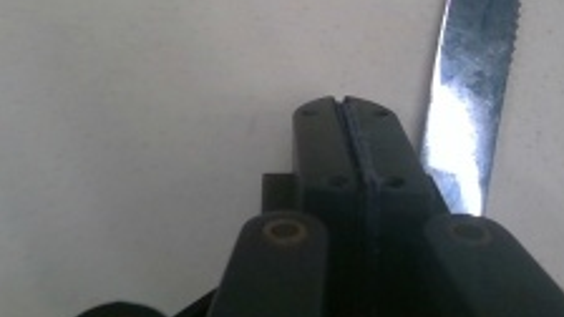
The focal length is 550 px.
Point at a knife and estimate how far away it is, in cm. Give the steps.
Position in the image: (479, 18)
Edges: (441, 23), (513, 36)
Size in the image = sqrt((513 - 441)^2 + (36 - 23)^2) = 73 px
Real size: about 1.5 cm
Distance from the camera = focal length * real size / size in the image = 550 * 1.5 / 73 = 11.3 cm
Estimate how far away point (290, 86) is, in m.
0.118
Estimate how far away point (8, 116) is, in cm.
12.4
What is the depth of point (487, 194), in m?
0.110
